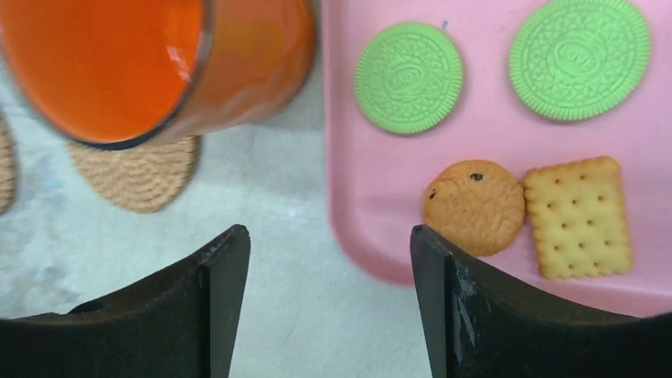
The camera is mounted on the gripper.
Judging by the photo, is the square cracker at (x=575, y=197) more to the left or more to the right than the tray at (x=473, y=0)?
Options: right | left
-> right
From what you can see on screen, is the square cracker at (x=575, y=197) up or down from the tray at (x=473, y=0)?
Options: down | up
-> down
